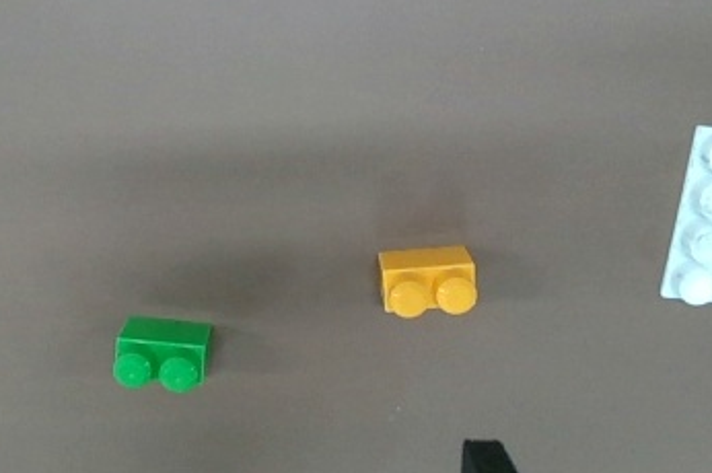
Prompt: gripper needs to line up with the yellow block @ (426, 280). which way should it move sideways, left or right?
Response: right

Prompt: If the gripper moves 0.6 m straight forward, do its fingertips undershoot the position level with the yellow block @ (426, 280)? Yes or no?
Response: no

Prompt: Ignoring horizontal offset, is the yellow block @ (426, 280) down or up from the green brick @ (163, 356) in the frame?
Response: up

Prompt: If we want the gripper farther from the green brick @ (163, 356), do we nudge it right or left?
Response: right

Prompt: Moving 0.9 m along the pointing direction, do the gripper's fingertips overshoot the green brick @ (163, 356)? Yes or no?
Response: yes

